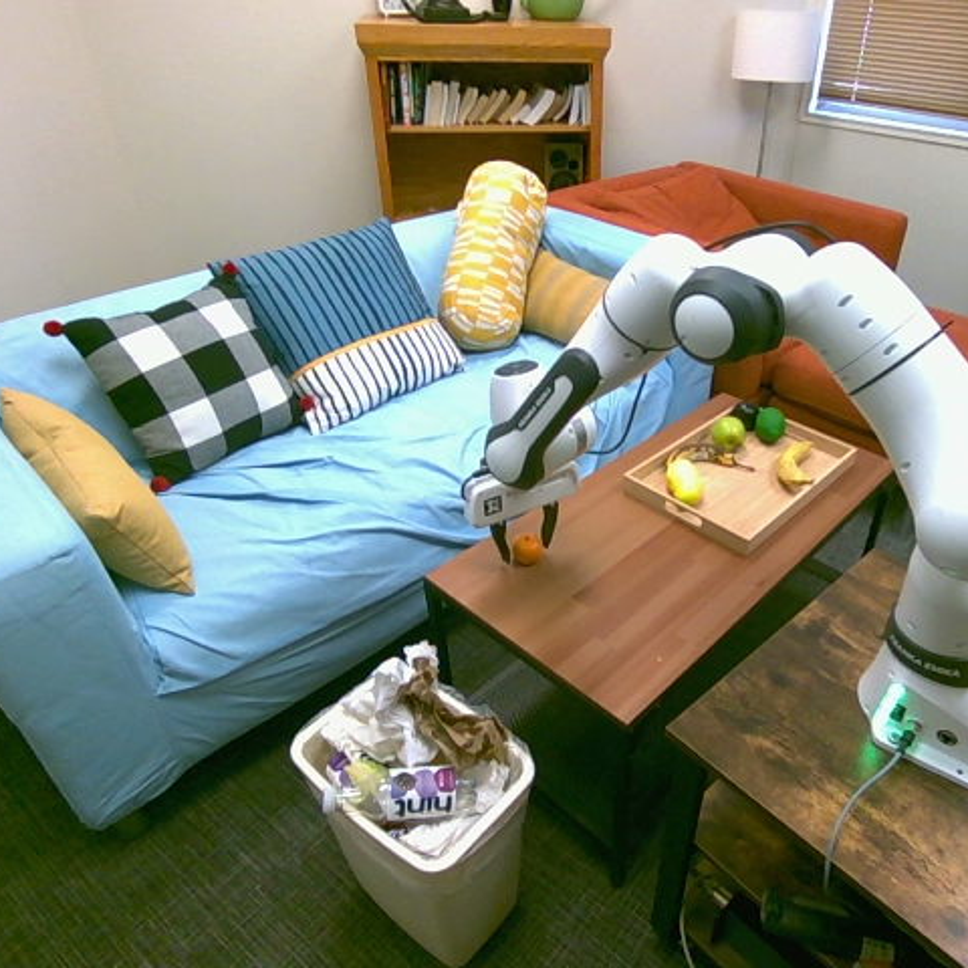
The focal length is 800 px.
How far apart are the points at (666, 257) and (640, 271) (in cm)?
3.9
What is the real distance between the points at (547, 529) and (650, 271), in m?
0.569
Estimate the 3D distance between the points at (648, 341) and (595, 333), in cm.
6.7
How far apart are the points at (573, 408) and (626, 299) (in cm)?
15.4
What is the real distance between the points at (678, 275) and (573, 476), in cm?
49.5
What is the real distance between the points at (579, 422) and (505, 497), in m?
0.206
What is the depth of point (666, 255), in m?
0.912
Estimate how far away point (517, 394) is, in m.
1.177
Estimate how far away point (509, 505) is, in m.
1.290
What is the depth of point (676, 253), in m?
0.910
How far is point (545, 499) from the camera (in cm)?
132.5
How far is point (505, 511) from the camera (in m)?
1.291
